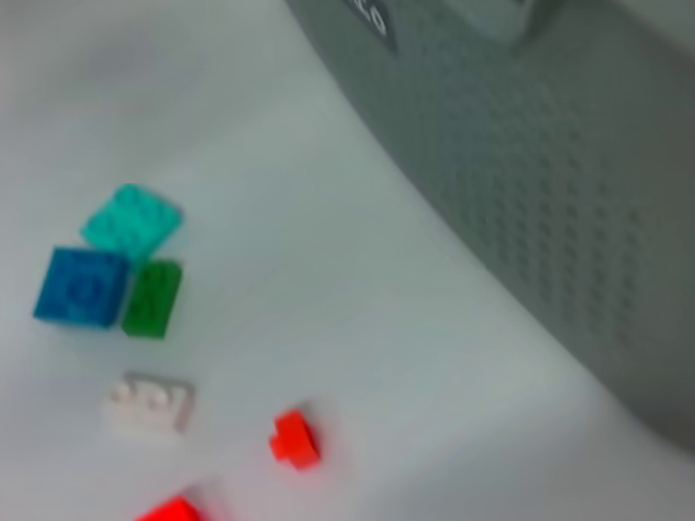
[request] Say how far point (81, 265) is from point (389, 279). Measure in centimetres. Tell me briefly.
[reply] Just about 12.6cm.
[request] Say how far point (8, 362) is from point (244, 170). Measure in centimetres. Tell me briefly.
[reply] Just about 12.6cm.
[request] Say how far point (685, 8) is from point (415, 188). Measure in centimetres. Tell me briefly.
[reply] Just about 22.1cm.
